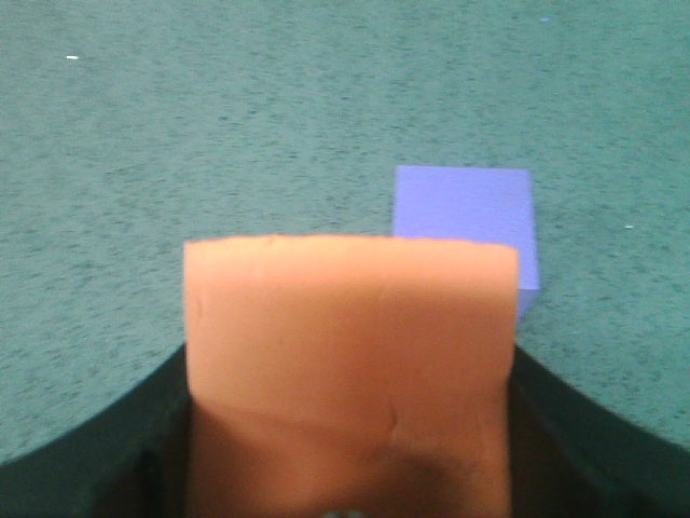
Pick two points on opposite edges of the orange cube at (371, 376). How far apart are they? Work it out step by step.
True size ≈ 5.4 cm
Endpoints: (188, 376), (509, 376)
Size in the image = 509 - 188 = 321 px
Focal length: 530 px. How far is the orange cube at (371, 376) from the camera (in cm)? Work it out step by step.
Depth = focal length * true size / size in the image = 530 * 5.4 / 321 = 8.9 cm
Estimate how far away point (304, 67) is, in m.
0.375
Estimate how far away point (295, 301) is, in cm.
8.4
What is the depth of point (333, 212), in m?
0.311
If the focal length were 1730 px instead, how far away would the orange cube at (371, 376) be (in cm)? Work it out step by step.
Depth = focal length * true size / size in the image = 1730 * 5.4 / 321 = 29.1 cm
